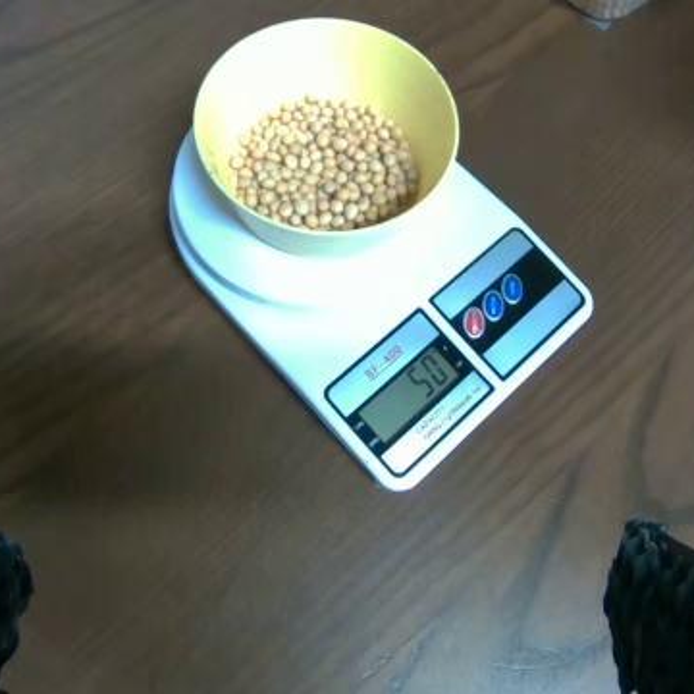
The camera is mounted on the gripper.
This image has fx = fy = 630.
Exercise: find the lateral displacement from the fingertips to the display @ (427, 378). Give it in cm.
5.1 centimetres to the right.
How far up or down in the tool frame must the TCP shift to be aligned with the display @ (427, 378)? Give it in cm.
7.6 centimetres down.
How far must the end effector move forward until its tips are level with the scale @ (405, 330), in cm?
21.2 centimetres.
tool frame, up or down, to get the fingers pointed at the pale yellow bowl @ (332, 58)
Up.
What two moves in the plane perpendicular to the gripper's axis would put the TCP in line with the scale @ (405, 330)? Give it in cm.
4.1 centimetres to the right / 5.7 centimetres down.
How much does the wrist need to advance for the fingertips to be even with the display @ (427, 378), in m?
0.197 metres.
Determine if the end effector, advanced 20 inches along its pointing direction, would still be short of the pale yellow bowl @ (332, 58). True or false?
False.
